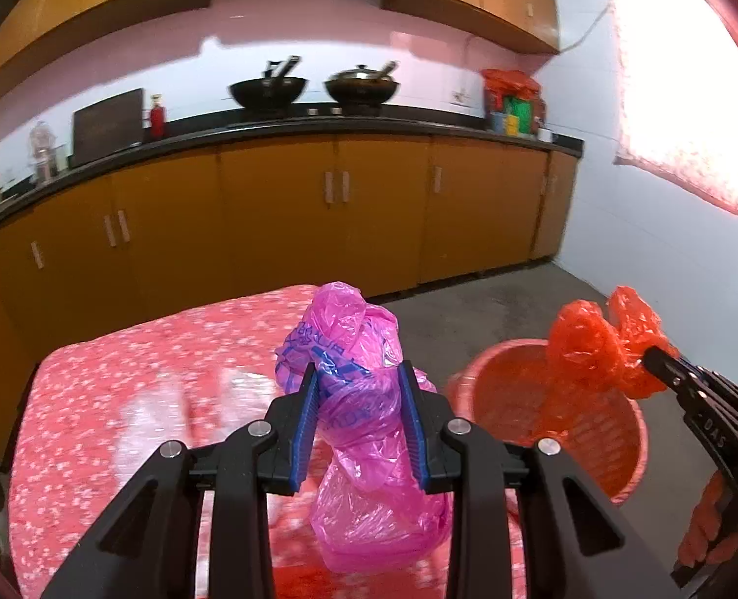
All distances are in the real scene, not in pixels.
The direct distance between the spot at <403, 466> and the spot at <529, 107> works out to 82.1 in.
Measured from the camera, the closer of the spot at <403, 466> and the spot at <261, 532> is the spot at <261, 532>.
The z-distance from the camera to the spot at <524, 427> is 17.4 in.
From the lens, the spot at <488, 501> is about 1.9 in away.
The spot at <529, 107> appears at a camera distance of 55.9 in.
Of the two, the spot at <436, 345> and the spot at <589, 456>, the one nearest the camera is the spot at <589, 456>.
